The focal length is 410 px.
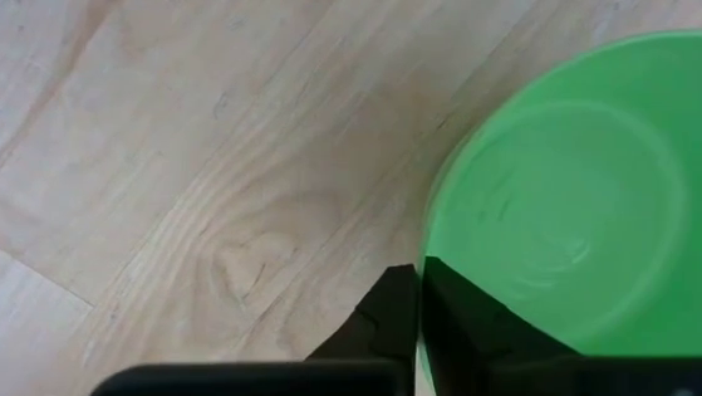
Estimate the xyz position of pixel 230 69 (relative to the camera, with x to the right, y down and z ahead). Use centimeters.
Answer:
(-3.6, -3.8, 12.4)

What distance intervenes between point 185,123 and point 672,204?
0.506 feet

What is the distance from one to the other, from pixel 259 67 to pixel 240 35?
0.010 m

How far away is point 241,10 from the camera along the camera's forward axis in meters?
0.119

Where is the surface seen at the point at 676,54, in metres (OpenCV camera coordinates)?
(0.086, -0.038, 0.102)

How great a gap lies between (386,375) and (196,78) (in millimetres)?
114

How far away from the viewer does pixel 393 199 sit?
136 millimetres

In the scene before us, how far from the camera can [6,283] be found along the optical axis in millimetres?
141

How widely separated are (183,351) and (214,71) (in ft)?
0.328

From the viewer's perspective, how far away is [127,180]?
13.3 centimetres

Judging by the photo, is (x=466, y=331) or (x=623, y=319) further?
(x=623, y=319)

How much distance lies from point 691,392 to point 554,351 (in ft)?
0.079

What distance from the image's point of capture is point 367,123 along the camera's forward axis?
12.9cm

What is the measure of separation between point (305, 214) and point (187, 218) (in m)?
0.039

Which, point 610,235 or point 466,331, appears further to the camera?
point 610,235

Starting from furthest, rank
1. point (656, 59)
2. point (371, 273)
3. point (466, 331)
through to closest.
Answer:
point (371, 273) → point (656, 59) → point (466, 331)

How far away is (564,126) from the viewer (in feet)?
0.385

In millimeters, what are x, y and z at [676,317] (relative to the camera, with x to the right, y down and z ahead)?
(102, 38, 121)

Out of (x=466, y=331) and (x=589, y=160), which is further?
(x=589, y=160)

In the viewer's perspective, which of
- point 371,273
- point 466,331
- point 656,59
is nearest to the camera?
point 466,331

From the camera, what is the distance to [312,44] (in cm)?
12.2

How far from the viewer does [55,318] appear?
0.145 meters

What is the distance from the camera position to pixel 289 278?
5.68 inches
